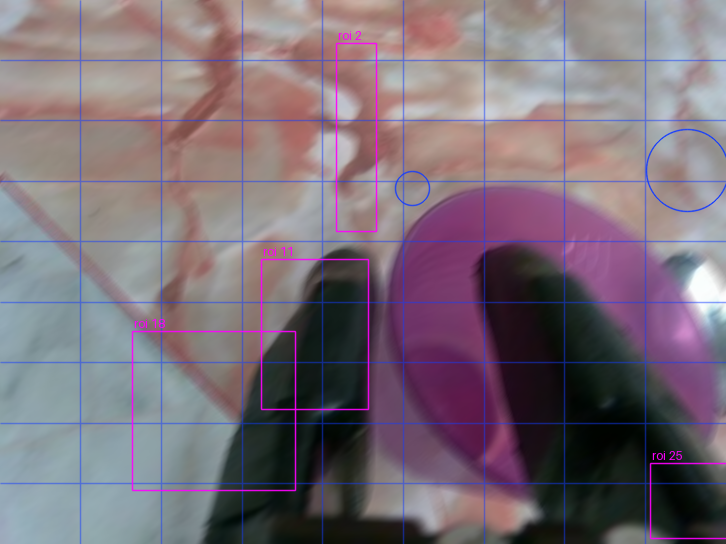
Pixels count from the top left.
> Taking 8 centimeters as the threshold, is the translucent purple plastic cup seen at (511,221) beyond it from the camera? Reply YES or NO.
YES
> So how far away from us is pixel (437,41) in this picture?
about 28.6 centimeters
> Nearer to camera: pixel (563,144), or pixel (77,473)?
pixel (77,473)
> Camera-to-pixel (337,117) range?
about 23.3 centimeters
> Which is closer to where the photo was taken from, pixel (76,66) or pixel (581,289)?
pixel (581,289)
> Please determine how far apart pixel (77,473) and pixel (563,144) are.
about 26.8 centimeters
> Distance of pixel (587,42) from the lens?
about 32.0 centimeters
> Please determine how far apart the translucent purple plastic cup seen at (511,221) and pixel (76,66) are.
about 22.0 centimeters
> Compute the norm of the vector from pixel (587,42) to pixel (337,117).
about 20.9 centimeters
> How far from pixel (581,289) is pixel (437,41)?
about 25.7 centimeters
